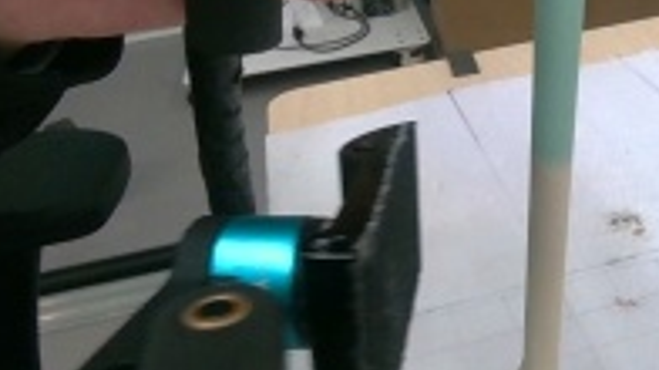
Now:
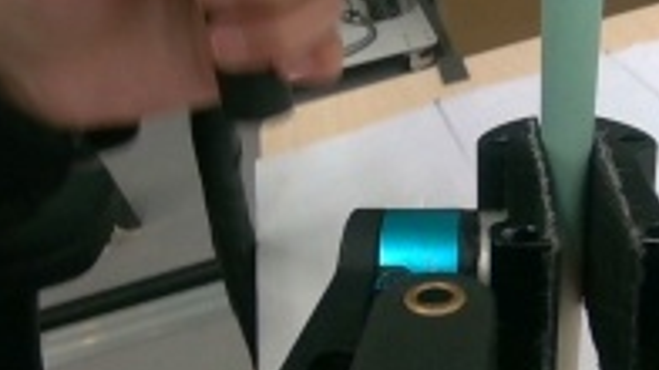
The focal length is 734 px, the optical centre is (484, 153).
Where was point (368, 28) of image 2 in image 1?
[361, 23]
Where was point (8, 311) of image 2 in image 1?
[8, 265]
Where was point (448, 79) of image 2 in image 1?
[458, 71]
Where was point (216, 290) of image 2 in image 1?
hidden
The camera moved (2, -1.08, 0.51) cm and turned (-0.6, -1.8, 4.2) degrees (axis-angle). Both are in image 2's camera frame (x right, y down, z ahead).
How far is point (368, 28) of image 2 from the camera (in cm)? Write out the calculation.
In image 1: (361, 23)
Lens distortion: small
Corrected for the turn = (361, 23) rotated by (0.6, 1.8, -4.2) degrees = (375, 24)
Parallax in x = 375 - 368 = 7 px, too small to triangulate
Depth ~ 213.4 cm
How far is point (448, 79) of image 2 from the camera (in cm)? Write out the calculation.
In image 1: (458, 71)
Lens distortion: small
Corrected for the turn = (458, 71) rotated by (0.6, 1.8, -4.2) degrees = (475, 65)
Parallax in x = 475 - 448 = 27 px
Pixels from centre = 475 - 484 = -9 px
Depth = (focal length * move right - pixels from centre * move ahead) / parallax = (734 * 2 - (-9) * 0.51) / 27 = (1468 - (-4.59)) / 27 = 1472.59 / 27 = 54.5 cm
